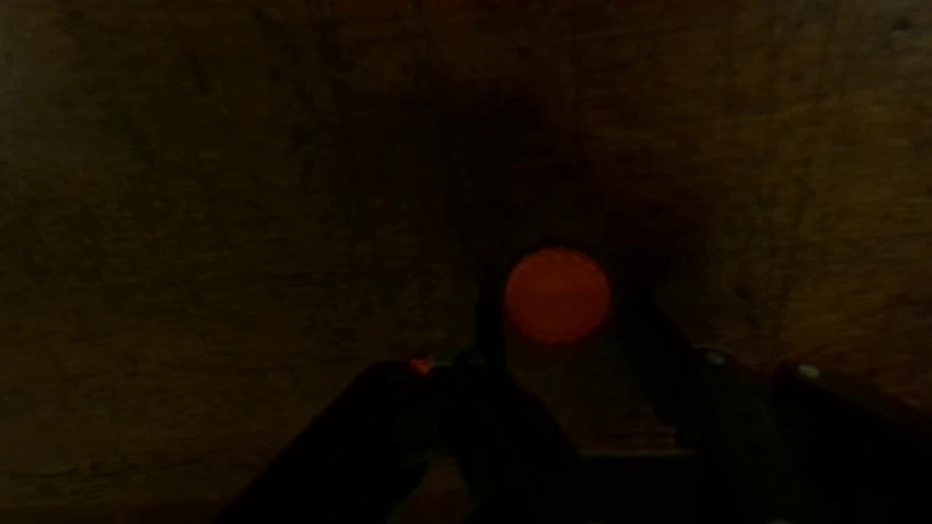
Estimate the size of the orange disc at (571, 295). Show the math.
Actual span ≈ 3.1 cm
Endpoints: (505, 295), (610, 295)
Span in pixels = 610 - 505 = 105 px
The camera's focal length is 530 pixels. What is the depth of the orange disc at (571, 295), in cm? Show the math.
Depth = focal length · actual span / span in pixels = 530 · 3.1 / 105 = 15.6 cm
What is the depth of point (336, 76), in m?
0.139
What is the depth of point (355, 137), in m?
0.147
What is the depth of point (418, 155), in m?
0.148
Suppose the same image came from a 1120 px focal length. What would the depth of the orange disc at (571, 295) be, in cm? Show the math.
Depth = focal length · actual span / span in pixels = 1120 · 3.1 / 105 = 33.1 cm
